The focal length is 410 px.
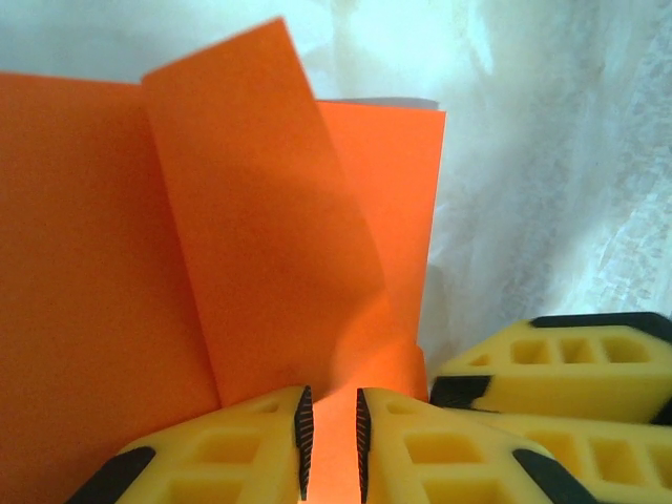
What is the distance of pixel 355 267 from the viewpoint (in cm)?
9.0

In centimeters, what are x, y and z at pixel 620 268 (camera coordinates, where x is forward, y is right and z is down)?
(25.9, 18.4, 0.8)

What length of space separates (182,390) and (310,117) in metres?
0.052

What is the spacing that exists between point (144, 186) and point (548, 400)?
0.365 ft

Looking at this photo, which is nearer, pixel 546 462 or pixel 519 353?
pixel 546 462

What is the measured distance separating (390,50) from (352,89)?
13 millimetres

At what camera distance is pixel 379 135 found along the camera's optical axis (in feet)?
0.282

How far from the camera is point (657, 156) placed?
0.827 feet

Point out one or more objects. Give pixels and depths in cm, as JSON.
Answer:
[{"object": "orange sheet", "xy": [242, 242], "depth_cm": 7.0}]

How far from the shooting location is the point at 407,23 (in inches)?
3.41

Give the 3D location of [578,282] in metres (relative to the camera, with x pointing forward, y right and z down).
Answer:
(0.208, 0.127, 0.014)

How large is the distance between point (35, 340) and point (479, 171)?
11.1 centimetres

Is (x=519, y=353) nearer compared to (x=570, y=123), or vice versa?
(x=519, y=353)

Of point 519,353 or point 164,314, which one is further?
point 519,353

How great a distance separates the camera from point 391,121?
0.286 feet

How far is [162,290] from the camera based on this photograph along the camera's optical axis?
0.210ft

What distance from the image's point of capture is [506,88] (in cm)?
11.8

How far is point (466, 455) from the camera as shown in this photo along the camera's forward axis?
6.8 centimetres
